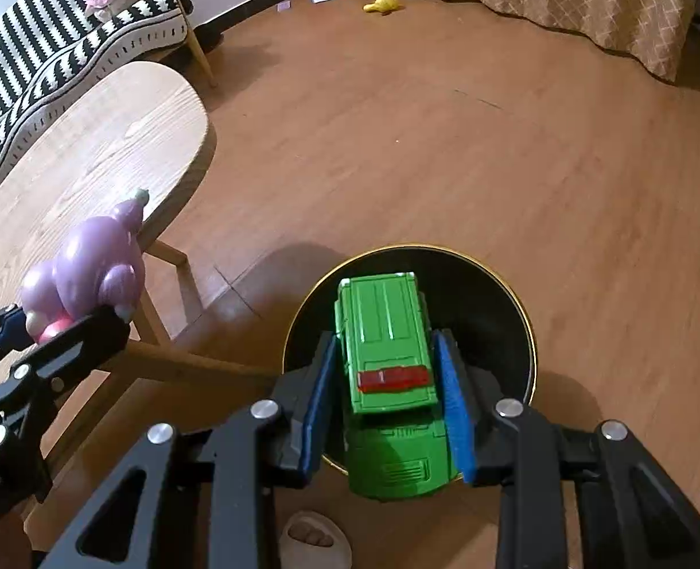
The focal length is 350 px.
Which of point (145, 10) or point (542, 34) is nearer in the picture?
point (145, 10)

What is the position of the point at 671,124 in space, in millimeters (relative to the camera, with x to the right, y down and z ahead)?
(1004, -490, 666)

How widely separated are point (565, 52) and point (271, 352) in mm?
1377

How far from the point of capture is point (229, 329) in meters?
0.676

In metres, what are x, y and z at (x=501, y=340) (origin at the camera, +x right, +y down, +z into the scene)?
(0.170, 0.066, 0.368)

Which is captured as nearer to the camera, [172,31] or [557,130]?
[557,130]

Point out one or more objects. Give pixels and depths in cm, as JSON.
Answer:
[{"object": "bin", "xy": [524, 336], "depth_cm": 30.3}, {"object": "green toy car", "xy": [386, 336], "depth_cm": 11.1}, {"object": "purple toy", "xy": [88, 273], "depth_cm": 10.3}]

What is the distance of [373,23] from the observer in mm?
1217

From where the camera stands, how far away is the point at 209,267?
0.759 m

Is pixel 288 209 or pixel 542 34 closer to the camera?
pixel 288 209

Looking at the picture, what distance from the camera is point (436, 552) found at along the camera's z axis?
1.371ft

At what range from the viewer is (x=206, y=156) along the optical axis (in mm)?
234

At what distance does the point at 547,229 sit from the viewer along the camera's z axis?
2.033 feet

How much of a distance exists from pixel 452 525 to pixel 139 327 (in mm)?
541

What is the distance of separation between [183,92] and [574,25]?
1526 millimetres

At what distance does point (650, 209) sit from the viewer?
0.575m

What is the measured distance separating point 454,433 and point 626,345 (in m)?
0.614

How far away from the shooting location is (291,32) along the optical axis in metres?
1.332
